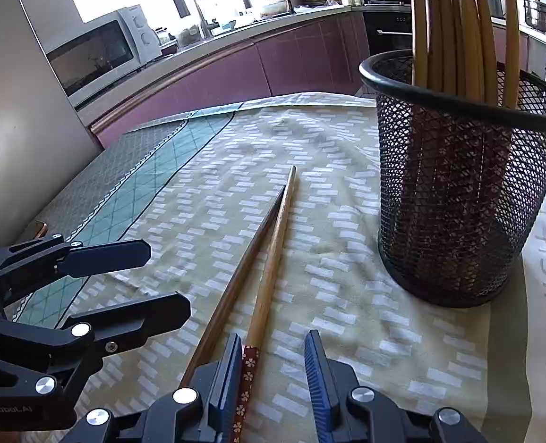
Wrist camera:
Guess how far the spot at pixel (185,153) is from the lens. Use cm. About 31.1 cm
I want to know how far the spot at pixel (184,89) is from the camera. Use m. About 0.754 m
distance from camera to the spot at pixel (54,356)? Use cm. About 7.1 cm
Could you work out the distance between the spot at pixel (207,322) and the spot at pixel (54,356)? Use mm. About 84 mm
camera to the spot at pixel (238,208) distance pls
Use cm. About 20.9 cm
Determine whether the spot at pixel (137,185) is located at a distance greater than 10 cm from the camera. Yes
